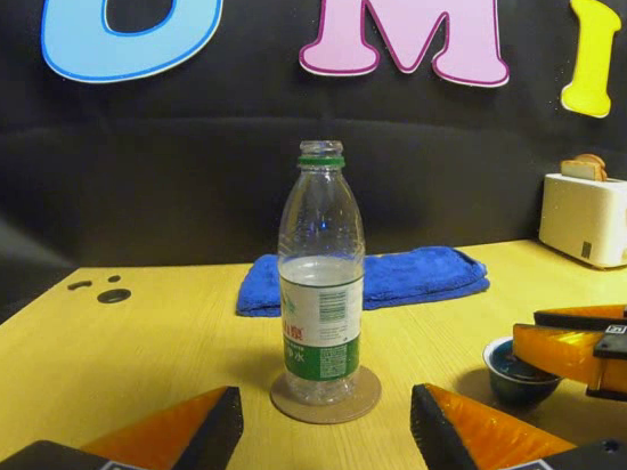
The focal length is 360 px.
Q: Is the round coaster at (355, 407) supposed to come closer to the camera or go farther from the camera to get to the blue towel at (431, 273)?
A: farther
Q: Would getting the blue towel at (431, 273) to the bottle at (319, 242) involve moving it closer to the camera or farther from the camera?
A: closer
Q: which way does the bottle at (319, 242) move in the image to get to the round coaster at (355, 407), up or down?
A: down
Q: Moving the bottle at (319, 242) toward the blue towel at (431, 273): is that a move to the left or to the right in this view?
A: right
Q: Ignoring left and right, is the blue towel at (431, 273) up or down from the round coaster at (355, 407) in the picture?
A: up
